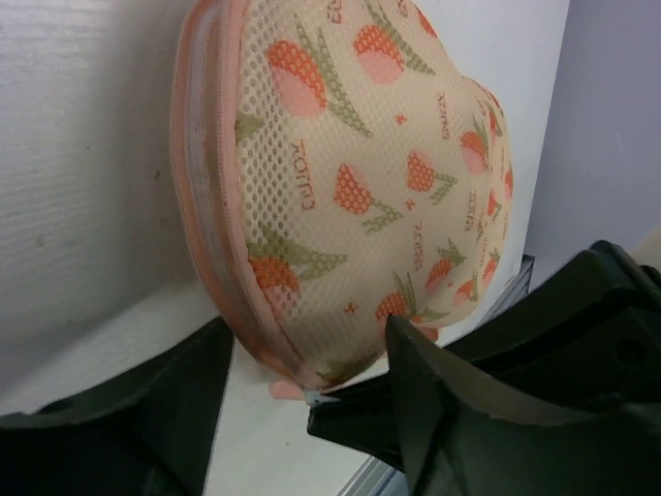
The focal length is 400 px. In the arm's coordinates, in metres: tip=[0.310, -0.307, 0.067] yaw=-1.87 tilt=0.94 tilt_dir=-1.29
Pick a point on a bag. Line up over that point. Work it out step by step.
Bag: pixel (351, 176)
Spot straight below the gripper: (314, 317)
Offset right in the image ≈ 0.015 m
Offset up in the image ≈ 0.051 m
Image right, in the arm's axes = (cos(yaw), sin(yaw)) = (cos(-1.87), sin(-1.87)) = (-0.295, -0.956)
Image up, in the arm's axes = (-sin(yaw), cos(yaw)) = (0.956, -0.295)
Move = offset right * image right + offset up * image up = 0.015 * (-0.295, -0.956) + 0.051 * (0.956, -0.295) = (0.044, -0.029) m
New position = tip + move = (0.310, -0.307) + (0.044, -0.029) = (0.354, -0.336) m
Distance to move = sqrt(0.044^2 + (-0.029)^2) = 0.053 m
Lined up before the move (within 0.02 m)? 0.053 >= 0.02, so no
